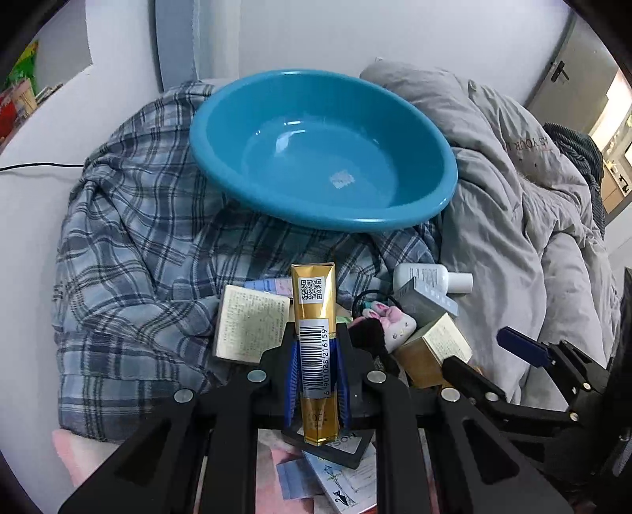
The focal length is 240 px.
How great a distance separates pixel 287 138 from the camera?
363 millimetres

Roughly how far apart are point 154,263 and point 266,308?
149 millimetres

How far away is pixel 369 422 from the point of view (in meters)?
0.065

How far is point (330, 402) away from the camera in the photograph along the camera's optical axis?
97mm

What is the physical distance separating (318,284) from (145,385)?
128 millimetres

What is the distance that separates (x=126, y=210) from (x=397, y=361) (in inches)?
13.45

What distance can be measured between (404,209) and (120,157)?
416 millimetres

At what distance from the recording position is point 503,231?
0.768 feet

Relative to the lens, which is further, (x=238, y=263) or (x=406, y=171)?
(x=406, y=171)

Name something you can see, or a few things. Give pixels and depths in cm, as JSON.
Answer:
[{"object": "plaid shirt", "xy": [130, 245], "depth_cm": 22.1}, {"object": "blue basin", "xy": [316, 157], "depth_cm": 35.3}, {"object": "gold box", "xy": [316, 348], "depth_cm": 10.1}]

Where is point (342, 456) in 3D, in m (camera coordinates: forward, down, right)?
(0.146, 0.149, 0.021)

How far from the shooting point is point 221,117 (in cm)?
26.2

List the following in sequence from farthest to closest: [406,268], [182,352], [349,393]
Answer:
[406,268] > [182,352] > [349,393]

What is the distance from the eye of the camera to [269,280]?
0.251 meters

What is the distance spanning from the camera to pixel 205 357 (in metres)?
0.201

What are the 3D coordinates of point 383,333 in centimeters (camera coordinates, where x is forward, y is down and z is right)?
(19.6, 5.7, 5.8)

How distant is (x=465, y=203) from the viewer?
26.5cm

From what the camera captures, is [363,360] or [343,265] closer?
[363,360]
